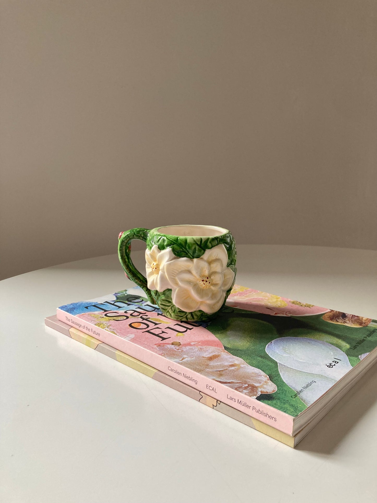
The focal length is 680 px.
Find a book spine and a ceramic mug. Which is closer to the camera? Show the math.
Book spine: at (185, 375), depth ≈ 59.4 cm
Ceramic mug: at (183, 268), depth ≈ 66.8 cm
Depths: 59.4 < 66.8
Answer: book spine
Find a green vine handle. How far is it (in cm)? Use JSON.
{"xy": [127, 259], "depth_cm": 73.1}
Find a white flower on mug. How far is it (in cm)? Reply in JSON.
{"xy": [200, 280], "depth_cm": 66.9}
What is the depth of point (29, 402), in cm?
58.7
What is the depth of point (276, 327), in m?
0.674
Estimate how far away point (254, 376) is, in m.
0.579
